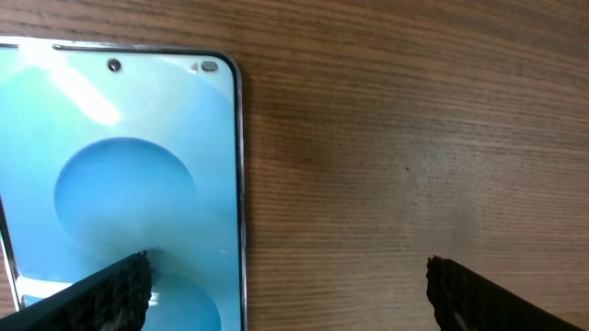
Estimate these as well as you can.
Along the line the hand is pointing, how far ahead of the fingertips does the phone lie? About 0.5 inches along the axis.
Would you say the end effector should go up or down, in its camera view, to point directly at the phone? Up, in its own frame.
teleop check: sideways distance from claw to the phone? Estimate: 2.0 inches left.
